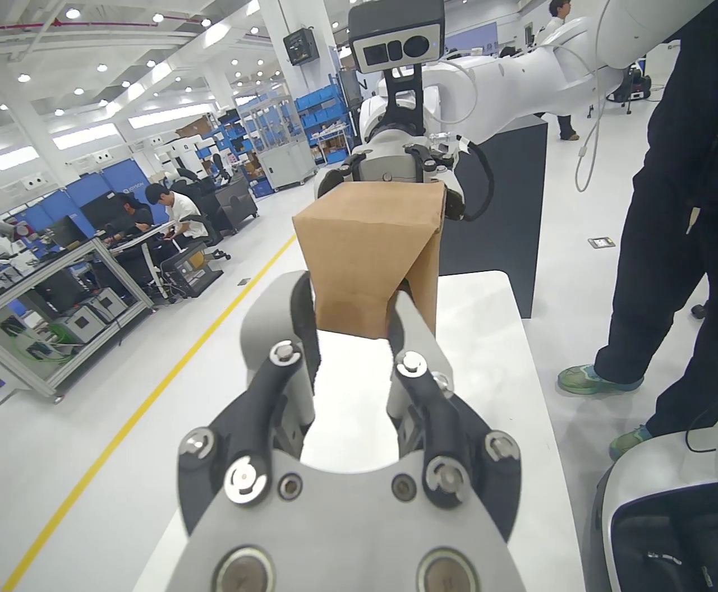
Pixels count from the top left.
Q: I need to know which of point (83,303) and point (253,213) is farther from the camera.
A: Point (253,213).
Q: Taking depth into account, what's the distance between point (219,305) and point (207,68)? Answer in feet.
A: 21.6 feet.
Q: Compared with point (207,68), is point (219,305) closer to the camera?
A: Yes.
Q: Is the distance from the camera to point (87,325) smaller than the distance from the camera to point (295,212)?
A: Yes.
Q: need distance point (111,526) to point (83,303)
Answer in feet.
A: 7.1 feet.
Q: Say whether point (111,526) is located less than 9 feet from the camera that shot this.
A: Yes.
